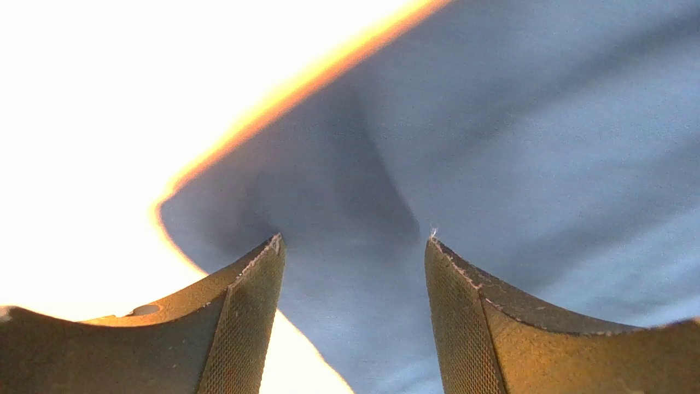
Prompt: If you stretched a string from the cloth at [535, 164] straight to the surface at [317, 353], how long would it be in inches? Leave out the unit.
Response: 6

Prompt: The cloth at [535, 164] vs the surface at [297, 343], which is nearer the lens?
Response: cloth at [535, 164]

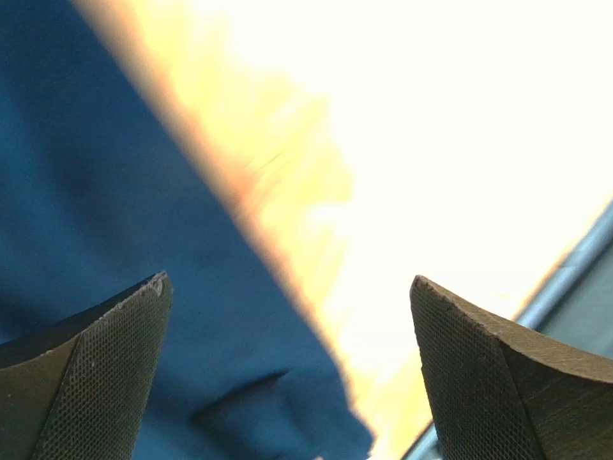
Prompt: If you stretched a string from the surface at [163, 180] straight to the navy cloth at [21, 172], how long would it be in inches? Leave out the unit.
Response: 2

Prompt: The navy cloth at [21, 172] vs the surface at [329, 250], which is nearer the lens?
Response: navy cloth at [21, 172]

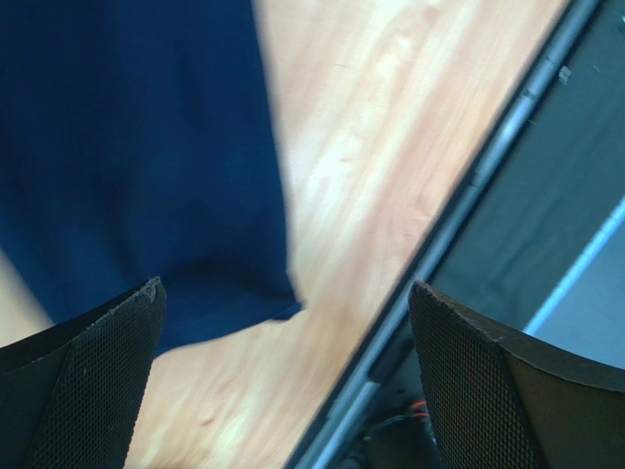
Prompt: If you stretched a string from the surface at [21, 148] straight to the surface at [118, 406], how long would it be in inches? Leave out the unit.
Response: 6

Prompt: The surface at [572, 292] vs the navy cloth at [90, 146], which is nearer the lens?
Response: navy cloth at [90, 146]

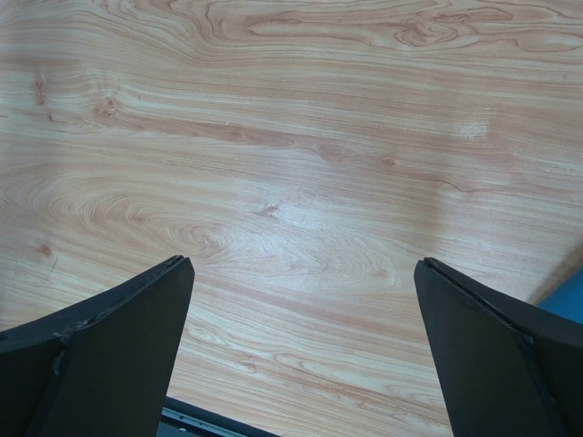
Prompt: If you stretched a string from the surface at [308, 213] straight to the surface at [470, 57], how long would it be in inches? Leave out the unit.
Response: 7

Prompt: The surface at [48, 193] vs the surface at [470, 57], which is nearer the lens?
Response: surface at [470, 57]

